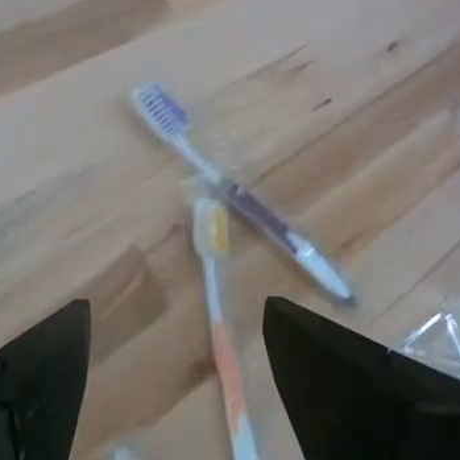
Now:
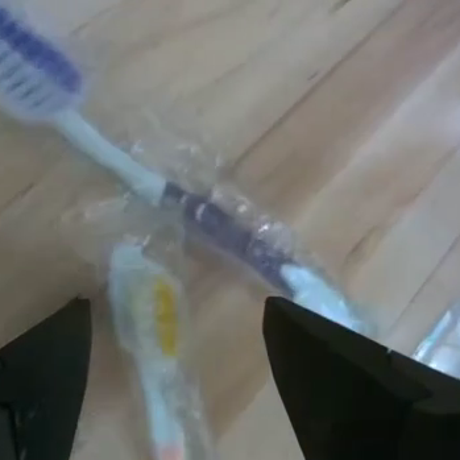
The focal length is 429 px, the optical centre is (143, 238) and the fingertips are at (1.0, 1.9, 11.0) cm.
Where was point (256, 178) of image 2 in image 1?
[273, 184]
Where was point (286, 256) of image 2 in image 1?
[290, 228]
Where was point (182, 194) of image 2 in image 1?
[230, 181]
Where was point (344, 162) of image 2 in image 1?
[344, 180]
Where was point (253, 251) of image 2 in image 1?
[270, 222]
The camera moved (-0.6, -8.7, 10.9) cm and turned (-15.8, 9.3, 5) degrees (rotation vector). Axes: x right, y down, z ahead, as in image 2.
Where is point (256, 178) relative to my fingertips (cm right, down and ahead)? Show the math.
Same point in image 1: (273, 184)
Lens distortion: small
Corrected for the turn = (273, 184) rotated by (15.8, -9.3, -5) degrees = (196, 51)
Shift in y = 51 - 178 = -127 px
Pixels from centre = 51 - 238 = -187 px
Depth = (focal length * move down - pixels from centre * move ahead) / shift = (429 * (-8.7) - (-187) * 10.9) / (-127) = (-3732.3 - (-2038.3)) / (-127) = -1694 / (-127) = 13.3 cm
Right of the camera = (x - centre x) * depth / focal length = (256 - 143) * 13.3 / 429 = 3.5 cm
Down from the camera = (y - centre y) * depth / focal length = (178 - 238) * 13.3 / 429 = -1.9 cm
Offset = (right, down, depth) - fingertips = (3.5, -1.9, 13.3) - (1.0, 1.9, 11.0) = (2.5, -3.8, 2.3) cm
Is that point where the fingertips would close? no
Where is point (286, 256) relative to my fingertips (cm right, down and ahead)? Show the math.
Same point in image 1: (290, 228)
Lens distortion: small
Corrected for the turn = (290, 228) rotated by (15.8, -9.3, -5) degrees = (214, 98)
Shift in y = 98 - 256 = -158 px
Pixels from centre = 98 - 238 = -140 px
Depth = (focal length * move down - pixels from centre * move ahead) / shift = (429 * (-8.7) - (-140) * 10.9) / (-158) = (-3732.3 - (-1526)) / (-158) = -2206.3 / (-158) = 14.0 cm
Right of the camera = (x - centre x) * depth / focal length = (286 - 143) * 14.0 / 429 = 4.7 cm
Down from the camera = (y - centre y) * depth / focal length = (256 - 238) * 14.0 / 429 = 0.6 cm
Offset = (right, down, depth) - fingertips = (4.7, 0.6, 14.0) - (1.0, 1.9, 11.0) = (3.7, -1.3, 3.0) cm
Is that point where the fingertips would close? no
